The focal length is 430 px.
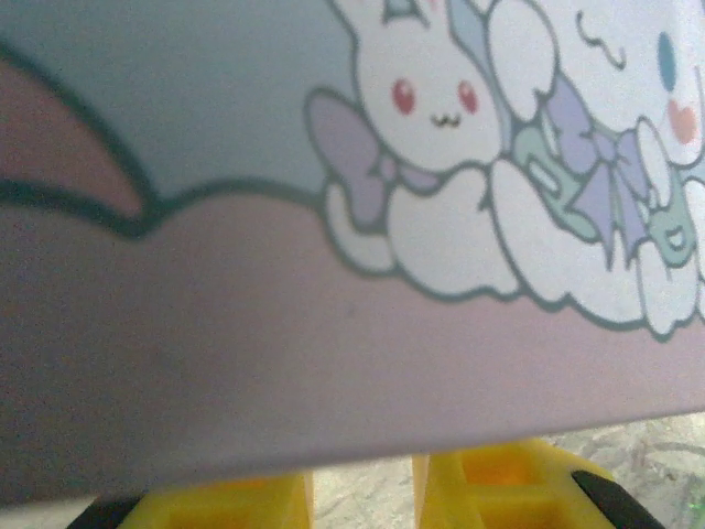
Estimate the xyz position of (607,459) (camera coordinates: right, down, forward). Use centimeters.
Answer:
(12.1, 9.4, 20.7)

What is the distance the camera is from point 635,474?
0.223m

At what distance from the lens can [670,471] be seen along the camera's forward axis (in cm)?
24.8

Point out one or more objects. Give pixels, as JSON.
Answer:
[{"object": "box", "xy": [332, 277]}]

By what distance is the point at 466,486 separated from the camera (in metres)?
0.059

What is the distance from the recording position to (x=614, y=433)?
211mm

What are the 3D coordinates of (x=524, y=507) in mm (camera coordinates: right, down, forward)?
(22, 32, 57)

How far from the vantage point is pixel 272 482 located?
6.1cm

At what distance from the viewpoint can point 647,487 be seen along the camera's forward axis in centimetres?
23.1

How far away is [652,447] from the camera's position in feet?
0.772

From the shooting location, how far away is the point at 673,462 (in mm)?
251
